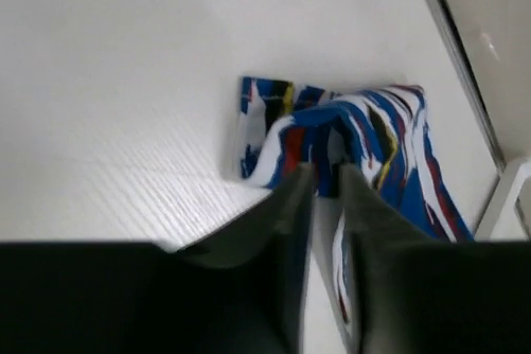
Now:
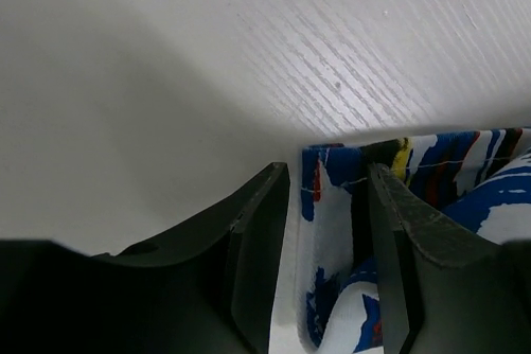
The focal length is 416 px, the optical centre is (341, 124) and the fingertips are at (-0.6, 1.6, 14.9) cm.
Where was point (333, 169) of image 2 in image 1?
[259, 87]
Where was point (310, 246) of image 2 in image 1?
[244, 130]
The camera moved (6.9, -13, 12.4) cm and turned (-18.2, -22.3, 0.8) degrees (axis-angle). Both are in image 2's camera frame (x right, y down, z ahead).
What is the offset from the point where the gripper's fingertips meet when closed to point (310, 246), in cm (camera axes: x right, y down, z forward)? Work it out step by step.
Match in image 1: (244, 130)
Lens distortion: small
With the camera's turn undone = (244, 130) rotated by (18.2, 22.3, -0.8) degrees = (408, -7)
Shift in y = -7 - 246 = -253 px
Pixels from centre = -7 - 124 = -131 px
Depth = (focal length * move down - pixels from centre * move ahead) / shift = (416 * (-13) - (-131) * 12.4) / (-253) = (-5408 - (-1624.4)) / (-253) = -3783.6 / (-253) = 15.0 cm
Right of the camera = (x - centre x) * depth / focal length = (310 - 341) * 15.0 / 416 = -1.1 cm
Down from the camera = (y - centre y) * depth / focal length = (246 - 124) * 15.0 / 416 = 4.4 cm
Offset = (right, down, depth) - fingertips = (-1.1, 4.4, 15.0) - (-0.6, 1.6, 14.9) = (-0.5, 2.8, 0.1) cm
Between the fingers? maybe
